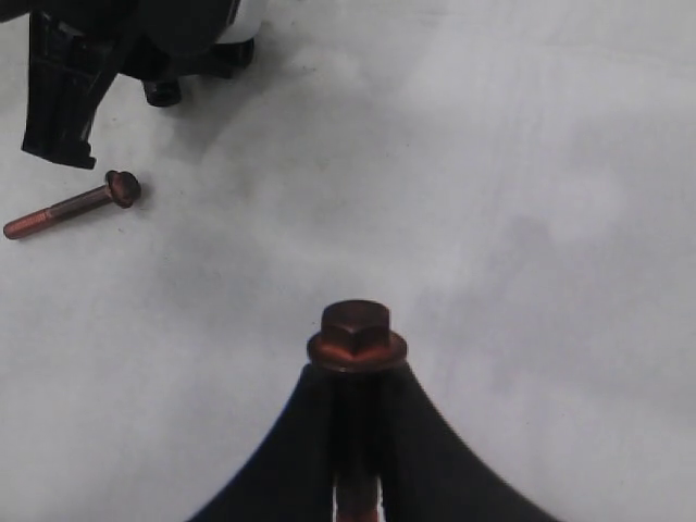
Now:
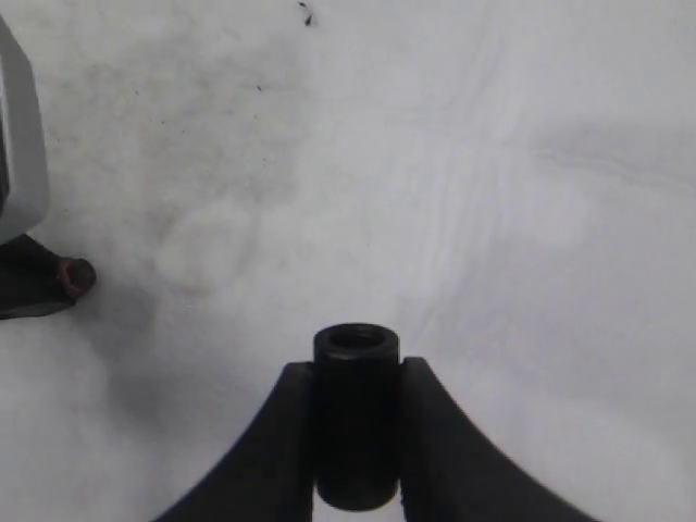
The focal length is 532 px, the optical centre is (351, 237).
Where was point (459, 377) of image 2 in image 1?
[504, 275]
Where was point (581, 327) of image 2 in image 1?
[629, 224]
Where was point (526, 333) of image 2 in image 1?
[573, 231]
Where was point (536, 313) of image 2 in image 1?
[583, 212]
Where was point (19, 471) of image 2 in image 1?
[80, 365]
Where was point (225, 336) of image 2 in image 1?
[273, 239]
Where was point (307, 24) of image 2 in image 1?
out of view
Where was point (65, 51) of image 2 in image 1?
out of view
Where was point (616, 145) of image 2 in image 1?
[666, 40]
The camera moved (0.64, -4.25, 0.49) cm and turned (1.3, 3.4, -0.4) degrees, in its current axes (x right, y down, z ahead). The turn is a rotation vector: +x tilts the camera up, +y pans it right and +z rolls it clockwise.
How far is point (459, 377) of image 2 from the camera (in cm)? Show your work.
Same point in image 1: (504, 275)
Lens distortion: small
With the camera's turn undone = (504, 275) rotated by (-1.3, -3.4, 0.4) degrees = (470, 287)
Shift in y = 287 - 377 = -90 px
Pixels from centre = 287 - 237 = 50 px
Depth = (focal length * move down - pixels from centre * move ahead) / shift = (532 * (-4.25) - 50 * 0.49) / (-90) = (-2261 - 24.5) / (-90) = -2285.5 / (-90) = 25.4 cm
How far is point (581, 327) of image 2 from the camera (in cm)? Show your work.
Same point in image 1: (629, 224)
Lens distortion: small
With the camera's turn undone = (629, 224) rotated by (-1.3, -3.4, 0.4) degrees = (590, 238)
Shift in y = 238 - 327 = -89 px
Pixels from centre = 238 - 237 = 1 px
Depth = (focal length * move down - pixels from centre * move ahead) / shift = (532 * (-4.25) - 1 * 0.49) / (-89) = (-2261 - 0.49) / (-89) = -2261.49 / (-89) = 25.4 cm
